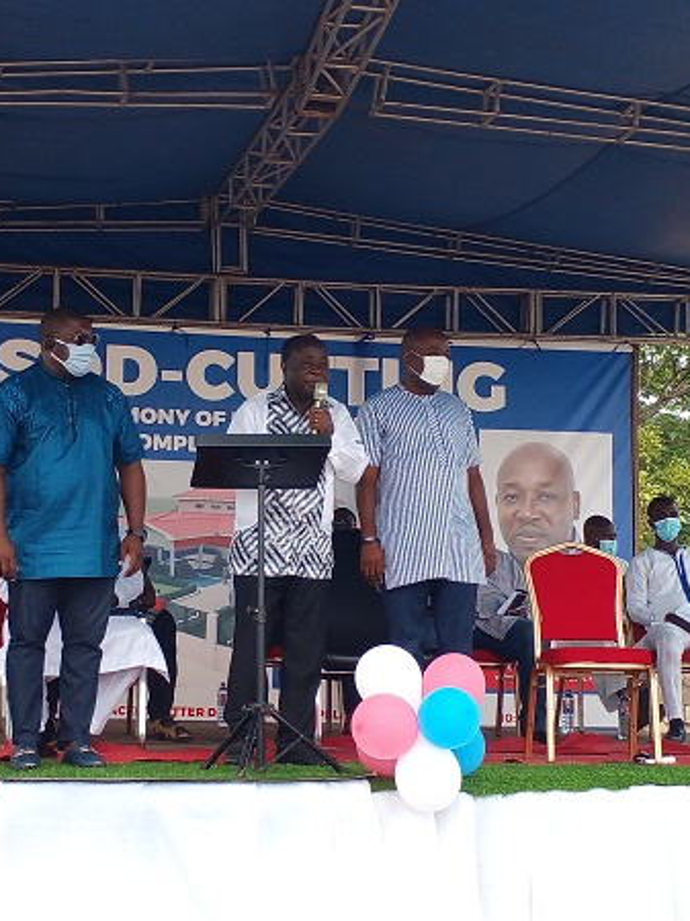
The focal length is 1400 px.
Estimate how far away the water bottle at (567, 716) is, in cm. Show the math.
Opposite edges: (566, 690), (566, 735)
Real size: about 24.4 cm
Size in the image = 735 - 690 = 45 px
Depth = focal length * real size / size in the image = 1400 * 24.4 / 45 = 759.1 cm
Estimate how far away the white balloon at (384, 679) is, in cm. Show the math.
Opposite edges: (354, 677), (422, 677)
Real size: about 22.6 cm
Size in the image = 422 - 354 = 68 px
Depth = focal length * real size / size in the image = 1400 * 22.6 / 68 = 465.3 cm
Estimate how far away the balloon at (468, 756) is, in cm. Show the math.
Opposite edges: (479, 728), (464, 777)
Real size: about 16.8 cm
Size in the image = sqrt((479 - 464)^2 + (777 - 728)^2) = 51 px
Depth = focal length * real size / size in the image = 1400 * 16.8 / 51 = 461.2 cm
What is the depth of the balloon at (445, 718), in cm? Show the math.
Opposite edges: (450, 686), (450, 750)
Real size: about 20.3 cm
Size in the image = 750 - 686 = 64 px
Depth = focal length * real size / size in the image = 1400 * 20.3 / 64 = 444.1 cm
